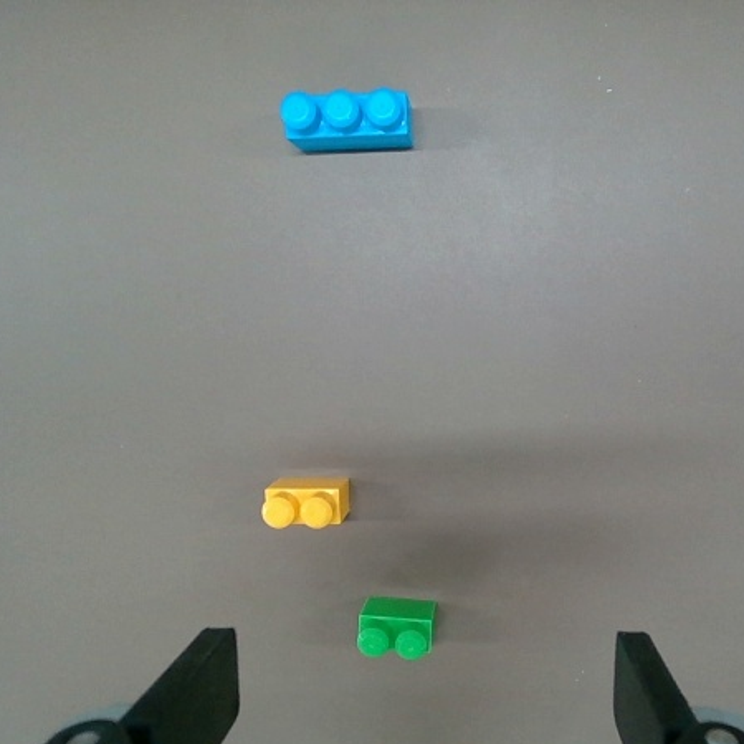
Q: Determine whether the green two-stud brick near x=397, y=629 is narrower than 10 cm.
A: Yes.
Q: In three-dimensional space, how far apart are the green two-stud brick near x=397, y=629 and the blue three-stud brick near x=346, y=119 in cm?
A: Roughly 40.6 cm.
